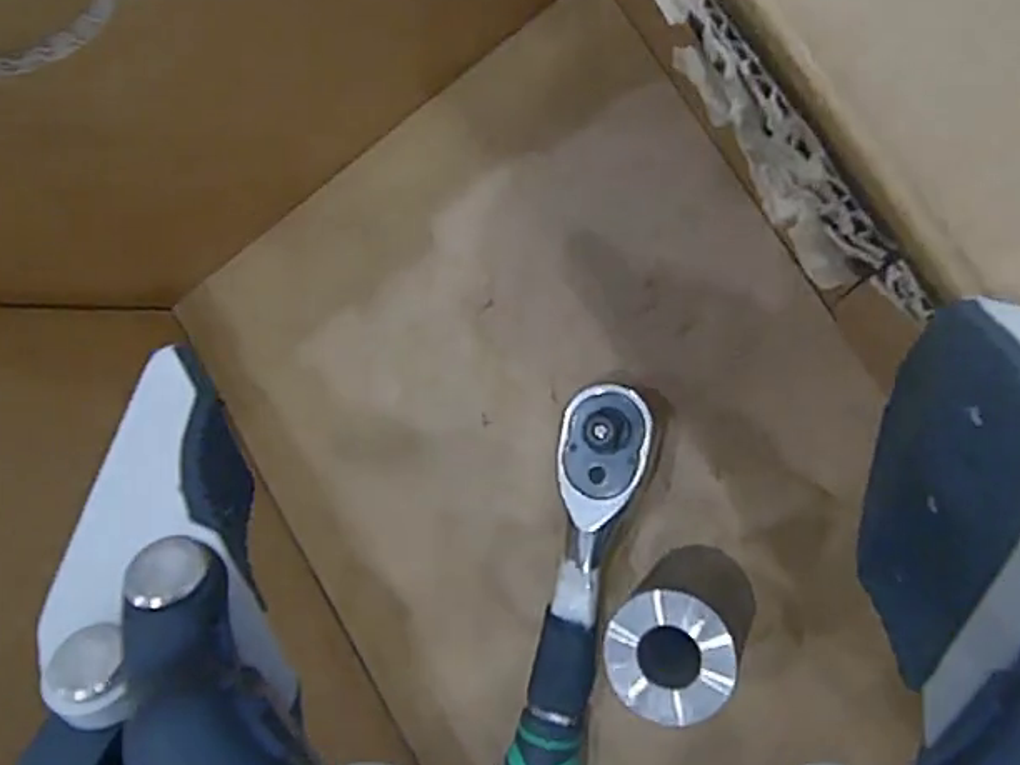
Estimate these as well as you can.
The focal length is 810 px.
The physical width of the metal cylinder at column 674, row 644 comes out to 2 in.
